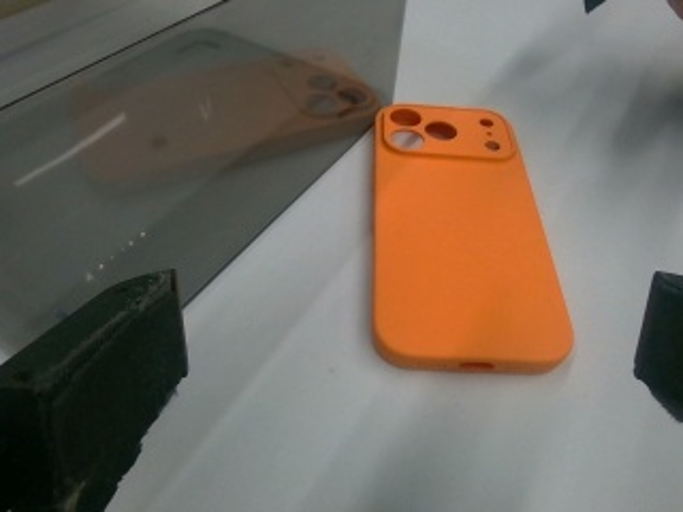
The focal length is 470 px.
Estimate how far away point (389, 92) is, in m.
0.262
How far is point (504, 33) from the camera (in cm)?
34.3
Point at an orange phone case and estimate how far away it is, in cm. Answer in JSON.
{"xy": [470, 310], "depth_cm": 17.5}
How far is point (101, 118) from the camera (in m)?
0.247
